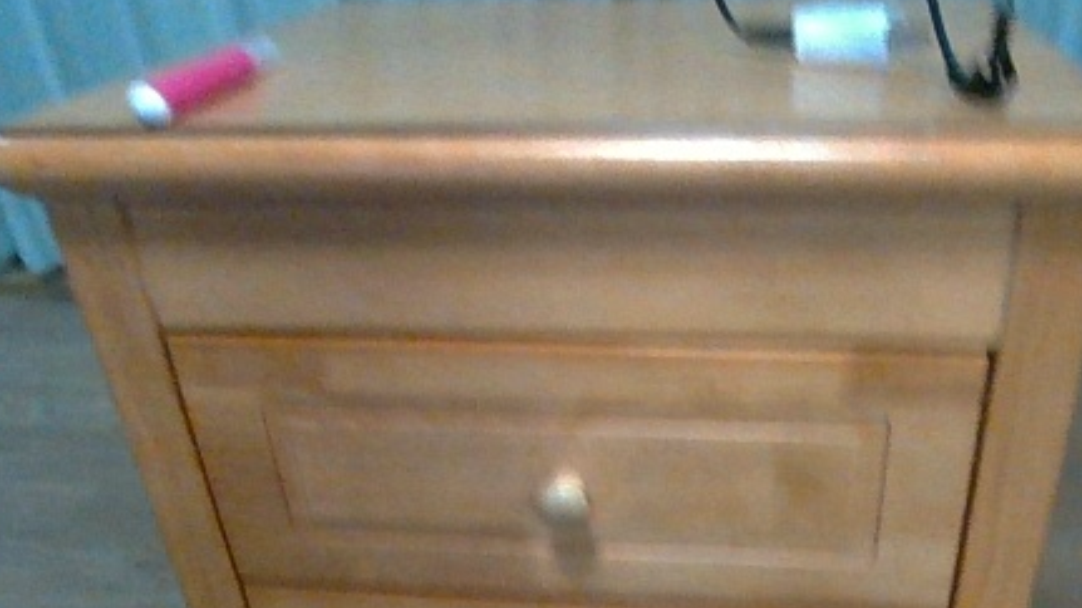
**Is the drawer at (794, 481) positioned on the right or on the left of the pink marker at (192, 81), as seen in the image?**
right

**As seen in the frame, should the drawer at (794, 481) be carried up or down to reach the pink marker at (192, 81)?**
up

